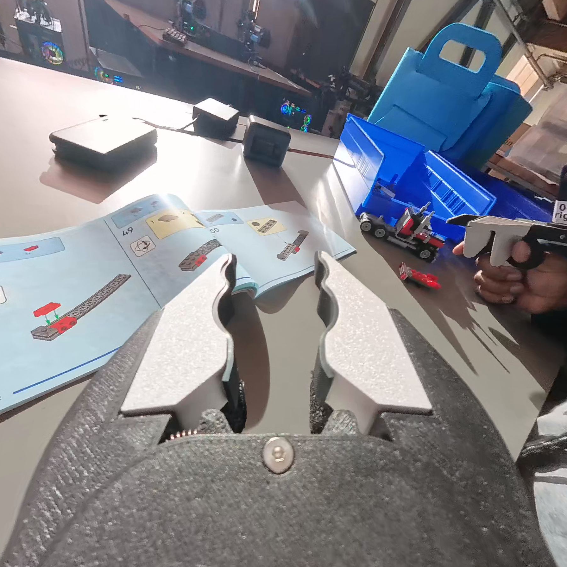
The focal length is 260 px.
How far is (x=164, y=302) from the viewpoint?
0.591 feet

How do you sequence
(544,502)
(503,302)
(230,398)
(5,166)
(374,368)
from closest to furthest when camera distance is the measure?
(374,368)
(230,398)
(544,502)
(5,166)
(503,302)

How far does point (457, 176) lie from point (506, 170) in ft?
4.439

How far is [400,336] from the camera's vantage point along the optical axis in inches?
3.26

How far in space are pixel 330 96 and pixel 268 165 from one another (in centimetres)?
366.3

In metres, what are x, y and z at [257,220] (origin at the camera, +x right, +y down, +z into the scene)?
(-0.033, -0.080, 0.324)

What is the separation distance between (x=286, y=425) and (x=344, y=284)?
0.113 m

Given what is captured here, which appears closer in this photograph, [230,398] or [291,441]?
[291,441]

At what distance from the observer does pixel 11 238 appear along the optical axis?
0.185m

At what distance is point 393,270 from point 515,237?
0.470ft

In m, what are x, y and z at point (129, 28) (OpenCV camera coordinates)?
(-1.144, -1.895, 1.858)

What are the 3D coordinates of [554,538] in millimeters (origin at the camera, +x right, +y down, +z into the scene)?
(174, 164, 169)

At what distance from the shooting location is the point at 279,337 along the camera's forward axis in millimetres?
213

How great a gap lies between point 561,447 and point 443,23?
6926mm

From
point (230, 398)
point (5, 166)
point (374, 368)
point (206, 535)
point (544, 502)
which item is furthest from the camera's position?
point (5, 166)

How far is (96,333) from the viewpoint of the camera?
0.161m

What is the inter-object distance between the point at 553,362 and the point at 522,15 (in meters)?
8.141

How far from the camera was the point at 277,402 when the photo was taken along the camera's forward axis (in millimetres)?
175

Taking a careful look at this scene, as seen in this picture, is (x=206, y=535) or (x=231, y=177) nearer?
(x=206, y=535)

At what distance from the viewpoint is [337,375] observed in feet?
0.230

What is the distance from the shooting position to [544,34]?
5.046 meters

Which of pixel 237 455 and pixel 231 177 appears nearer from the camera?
pixel 237 455

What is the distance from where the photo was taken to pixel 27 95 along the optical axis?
0.337 meters
